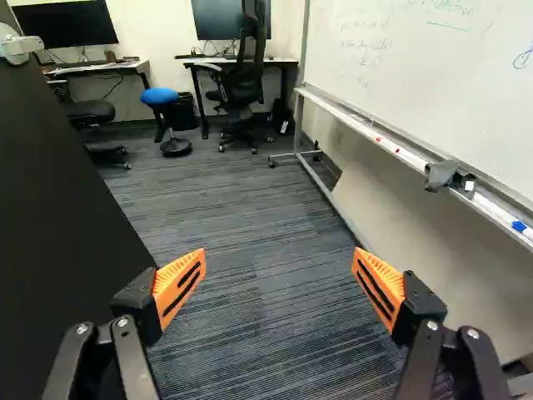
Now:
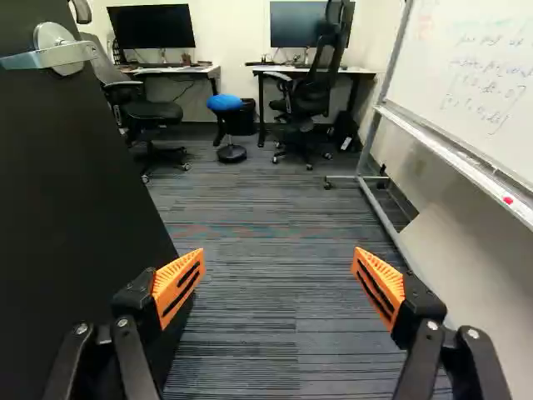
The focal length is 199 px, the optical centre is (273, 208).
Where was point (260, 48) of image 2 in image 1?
[187, 42]
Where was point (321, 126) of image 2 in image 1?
[260, 114]
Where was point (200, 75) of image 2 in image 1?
[128, 70]
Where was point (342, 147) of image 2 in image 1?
[282, 131]
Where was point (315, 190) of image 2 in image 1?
[261, 170]
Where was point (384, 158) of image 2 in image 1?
[315, 135]
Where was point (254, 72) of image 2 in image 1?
[185, 65]
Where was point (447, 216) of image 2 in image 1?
[358, 167]
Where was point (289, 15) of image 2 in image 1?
[212, 10]
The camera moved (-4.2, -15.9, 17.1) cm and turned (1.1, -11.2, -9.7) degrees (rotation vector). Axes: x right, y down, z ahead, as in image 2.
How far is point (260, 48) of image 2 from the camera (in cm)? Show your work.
In image 1: (187, 42)
Lens distortion: small
With the camera's turn undone = (187, 42) rotated by (-1.1, 11.2, 9.7) degrees = (257, 48)
Shift in x = 257 - 260 = -3 px, too small to triangulate
Estimated depth: about 225.1 cm
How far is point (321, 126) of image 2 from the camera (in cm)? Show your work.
In image 1: (260, 114)
Lens distortion: small
With the camera's turn undone = (260, 114) rotated by (-1.1, 11.2, 9.7) degrees = (315, 120)
Shift in x = 315 - 321 = -6 px, too small to triangulate
Estimated depth: about 272.8 cm
